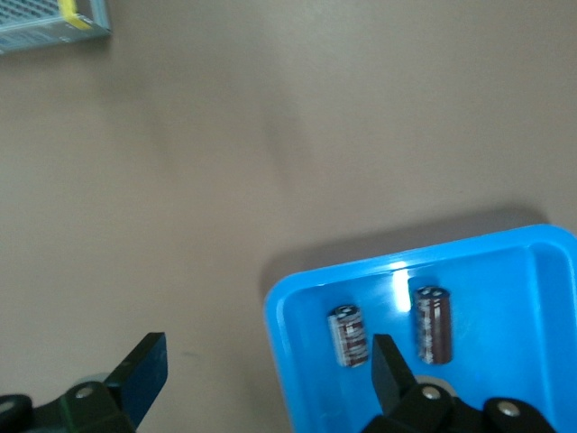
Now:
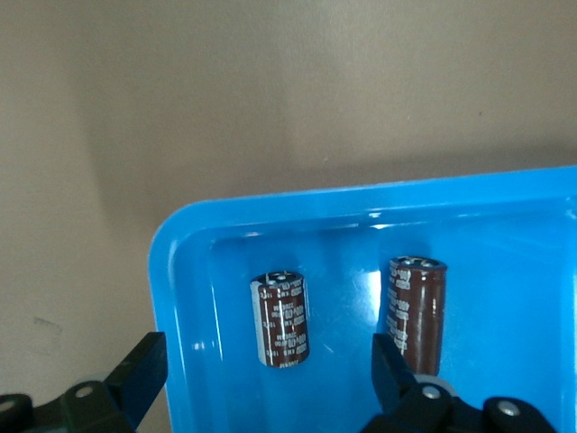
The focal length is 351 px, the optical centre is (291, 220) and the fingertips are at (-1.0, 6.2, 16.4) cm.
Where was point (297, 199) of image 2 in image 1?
[350, 266]
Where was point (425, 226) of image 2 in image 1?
[434, 267]
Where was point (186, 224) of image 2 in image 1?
[285, 288]
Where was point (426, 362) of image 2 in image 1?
[444, 354]
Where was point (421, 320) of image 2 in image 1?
[438, 329]
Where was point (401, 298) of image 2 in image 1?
[424, 317]
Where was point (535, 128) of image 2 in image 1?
[497, 197]
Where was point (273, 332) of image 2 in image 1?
[347, 346]
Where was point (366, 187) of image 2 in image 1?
[391, 254]
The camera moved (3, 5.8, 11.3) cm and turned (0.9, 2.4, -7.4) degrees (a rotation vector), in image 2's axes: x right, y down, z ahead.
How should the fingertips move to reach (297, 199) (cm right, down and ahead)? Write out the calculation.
Match in image 1: (350, 266)
Lens distortion: small
Corrected for the turn = (350, 266) rotated by (-0.9, -2.4, 7.4) degrees = (328, 278)
Shift in y = 278 - 199 = 79 px
Pixels from centre = 278 - 220 = 58 px
Depth = (focal length × move down - pixels from centre × move ahead) / shift = (351 × 5.8 - 58 × 11.3) / 79 = (2035.8 - 655.4) / 79 = 1380.4 / 79 = 17.5 cm
Right of the camera = (x - centre x) × depth / focal length = (297 - 291) × 17.5 / 351 = 0.3 cm
Down from the camera = (y - centre y) × depth / focal length = (199 - 220) × 17.5 / 351 = -1.0 cm
Offset = (right, down, depth) - fingertips = (0.3, -1.0, 17.5) - (-1.0, 6.2, 16.4) = (1.3, -7.2, 1.1) cm
Would the fingertips close on that exact spot? no
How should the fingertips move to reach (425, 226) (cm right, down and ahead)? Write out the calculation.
Match in image 1: (434, 267)
Lens distortion: small
Corrected for the turn = (434, 267) rotated by (-0.9, -2.4, 7.4) degrees = (410, 289)
Shift in y = 289 - 226 = 63 px
Pixels from centre = 289 - 220 = 69 px
Depth = (focal length × move down - pixels from centre × move ahead) / shift = (351 × 5.8 - 69 × 11.3) / 63 = (2035.8 - 779.7) / 63 = 1256.1 / 63 = 19.9 cm
Right of the camera = (x - centre x) × depth / focal length = (425 - 291) × 19.9 / 351 = 7.6 cm
Down from the camera = (y - centre y) × depth / focal length = (226 - 220) × 19.9 / 351 = 0.3 cm
Offset = (right, down, depth) - fingertips = (7.6, 0.3, 19.9) - (-1.0, 6.2, 16.4) = (8.6, -5.9, 3.5) cm
Would the fingertips close on that exact spot? no
